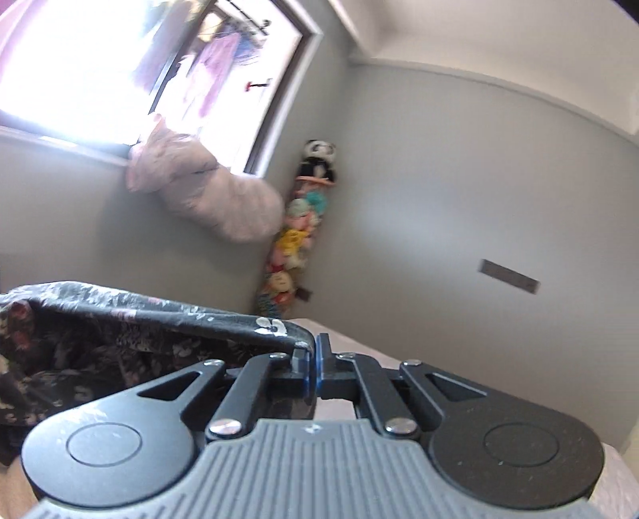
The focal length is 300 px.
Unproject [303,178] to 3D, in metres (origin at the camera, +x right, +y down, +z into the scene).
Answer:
(-0.090, -0.596, 1.911)

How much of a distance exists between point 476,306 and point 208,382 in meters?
1.847

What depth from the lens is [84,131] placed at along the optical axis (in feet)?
2.630

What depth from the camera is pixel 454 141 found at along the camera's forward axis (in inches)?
66.64

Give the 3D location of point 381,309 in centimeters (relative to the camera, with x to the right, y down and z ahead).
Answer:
(41.0, 26.5, 187.4)

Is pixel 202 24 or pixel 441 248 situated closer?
pixel 202 24

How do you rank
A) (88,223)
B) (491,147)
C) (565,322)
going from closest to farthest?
(88,223) → (565,322) → (491,147)

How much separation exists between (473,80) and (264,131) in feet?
5.053

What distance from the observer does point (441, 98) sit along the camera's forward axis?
5.623 ft

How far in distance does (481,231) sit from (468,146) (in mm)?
574

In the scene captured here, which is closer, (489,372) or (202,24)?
(202,24)

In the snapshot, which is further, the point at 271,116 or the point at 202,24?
the point at 271,116

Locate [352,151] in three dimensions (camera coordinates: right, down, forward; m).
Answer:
(0.246, -0.830, 1.990)

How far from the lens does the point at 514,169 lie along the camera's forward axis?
1522 millimetres

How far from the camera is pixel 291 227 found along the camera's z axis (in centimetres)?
194.9

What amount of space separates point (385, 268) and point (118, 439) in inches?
74.73

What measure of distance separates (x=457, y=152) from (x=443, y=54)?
805 mm

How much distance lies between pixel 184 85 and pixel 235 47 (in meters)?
0.401

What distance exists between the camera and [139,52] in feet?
2.989

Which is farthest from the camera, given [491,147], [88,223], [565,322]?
[491,147]

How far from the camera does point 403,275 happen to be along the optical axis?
182.8 centimetres

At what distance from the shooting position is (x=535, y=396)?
4.464ft

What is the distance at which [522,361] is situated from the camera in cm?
143.9
